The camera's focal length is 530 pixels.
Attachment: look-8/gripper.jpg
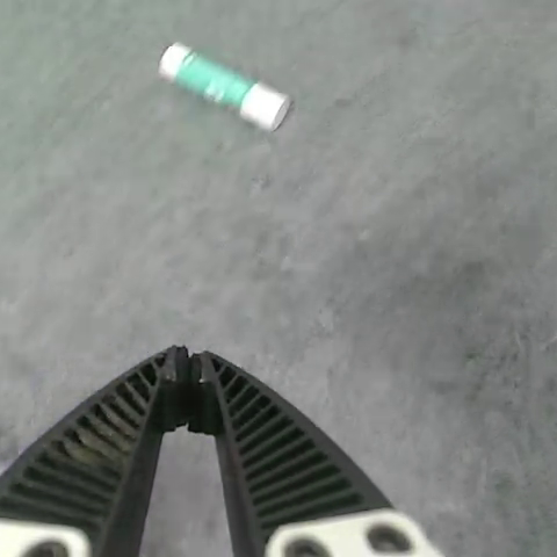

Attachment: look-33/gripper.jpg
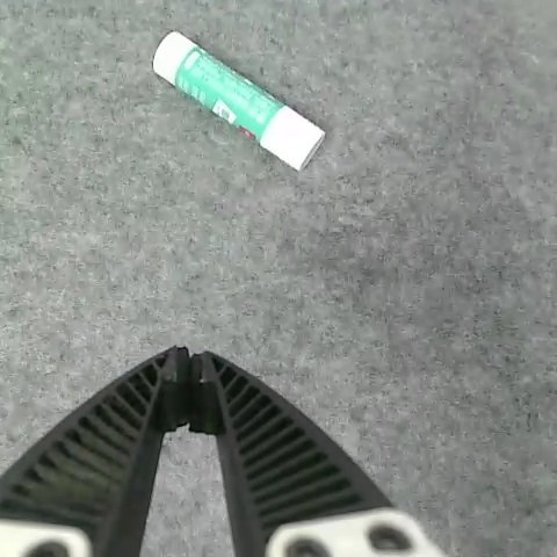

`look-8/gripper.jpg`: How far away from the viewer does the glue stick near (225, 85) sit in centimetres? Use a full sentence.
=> The glue stick near (225, 85) lies at roughly 32.2 centimeters from the camera.
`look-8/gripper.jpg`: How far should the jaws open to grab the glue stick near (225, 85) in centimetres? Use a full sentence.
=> The estimated width of the glue stick near (225, 85) is 2.2 centimeters.
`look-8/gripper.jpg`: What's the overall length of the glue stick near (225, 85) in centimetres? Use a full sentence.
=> Lengthwise, the glue stick near (225, 85) comes in at around 8.9 centimeters.
